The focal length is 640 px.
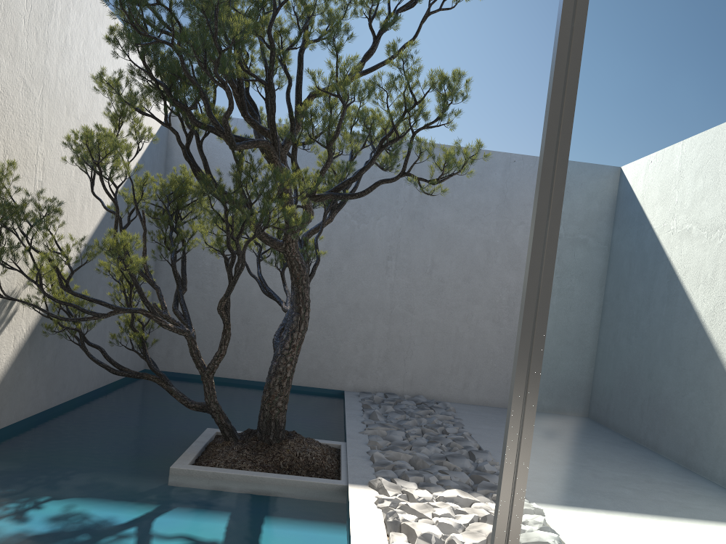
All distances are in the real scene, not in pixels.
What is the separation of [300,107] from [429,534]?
219cm

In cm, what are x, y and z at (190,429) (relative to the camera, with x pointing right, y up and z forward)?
(-125, -115, 460)

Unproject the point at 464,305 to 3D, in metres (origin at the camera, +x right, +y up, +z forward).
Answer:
(1.10, -0.36, 6.95)

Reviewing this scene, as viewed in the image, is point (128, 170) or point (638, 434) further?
point (128, 170)

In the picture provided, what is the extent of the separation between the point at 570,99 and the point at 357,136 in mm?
3353

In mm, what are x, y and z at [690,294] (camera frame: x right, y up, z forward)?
(547, -37, 1071)

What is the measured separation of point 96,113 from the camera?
4.95 metres

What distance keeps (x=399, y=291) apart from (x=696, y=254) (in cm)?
586

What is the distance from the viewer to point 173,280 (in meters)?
6.85

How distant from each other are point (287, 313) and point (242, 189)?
0.94 meters

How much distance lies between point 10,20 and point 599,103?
3659 millimetres

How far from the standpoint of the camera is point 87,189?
4.90 metres

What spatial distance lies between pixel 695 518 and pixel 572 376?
0.33m

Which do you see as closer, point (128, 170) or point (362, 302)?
point (128, 170)

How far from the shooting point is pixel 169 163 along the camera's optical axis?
688cm

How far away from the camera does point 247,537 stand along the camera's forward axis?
2770 mm

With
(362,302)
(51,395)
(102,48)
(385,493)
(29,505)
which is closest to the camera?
(29,505)

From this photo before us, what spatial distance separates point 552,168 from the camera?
3.46 feet

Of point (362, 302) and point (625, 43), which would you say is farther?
point (362, 302)

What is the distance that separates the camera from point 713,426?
3.50 ft

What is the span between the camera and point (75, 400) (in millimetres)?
5022

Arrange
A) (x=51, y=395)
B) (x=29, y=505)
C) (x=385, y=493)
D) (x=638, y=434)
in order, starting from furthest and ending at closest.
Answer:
(x=51, y=395) → (x=385, y=493) → (x=29, y=505) → (x=638, y=434)

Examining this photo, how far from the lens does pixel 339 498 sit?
135 inches
